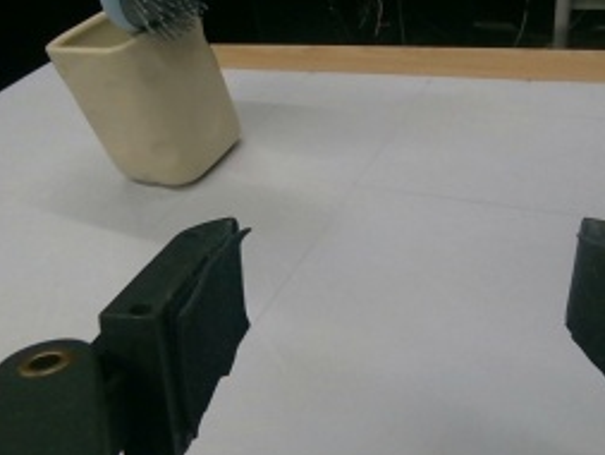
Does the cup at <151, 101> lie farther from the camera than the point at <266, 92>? No.
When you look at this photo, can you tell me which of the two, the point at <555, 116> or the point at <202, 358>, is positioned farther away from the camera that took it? The point at <555, 116>.
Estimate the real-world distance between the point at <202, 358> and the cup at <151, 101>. Approx. 291 mm.
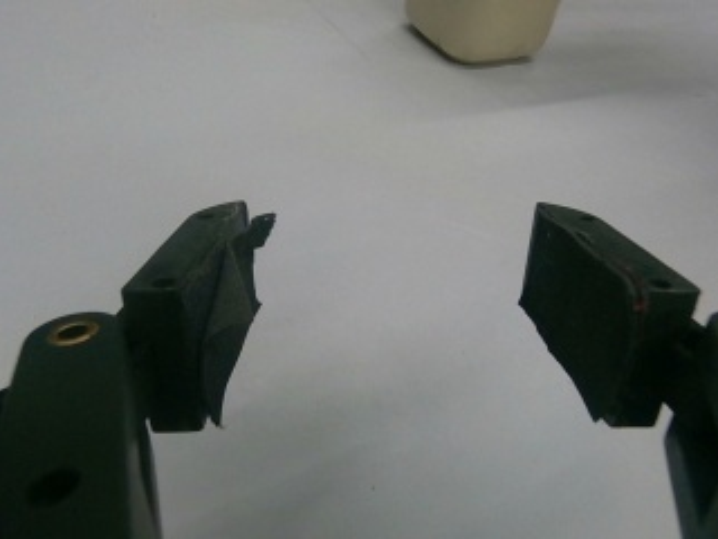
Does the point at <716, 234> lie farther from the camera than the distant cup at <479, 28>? No.
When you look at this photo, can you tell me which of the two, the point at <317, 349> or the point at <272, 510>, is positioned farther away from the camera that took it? The point at <317, 349>.
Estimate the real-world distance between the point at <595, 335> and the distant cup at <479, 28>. Approx. 261 mm.
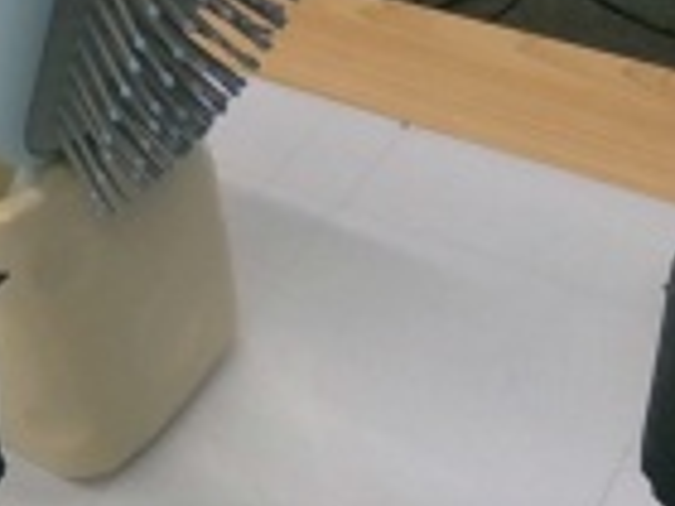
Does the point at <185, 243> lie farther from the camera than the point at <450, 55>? No.
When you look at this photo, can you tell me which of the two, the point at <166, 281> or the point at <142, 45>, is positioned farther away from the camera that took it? The point at <166, 281>.
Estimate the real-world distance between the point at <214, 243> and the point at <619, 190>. Approx. 152 mm.
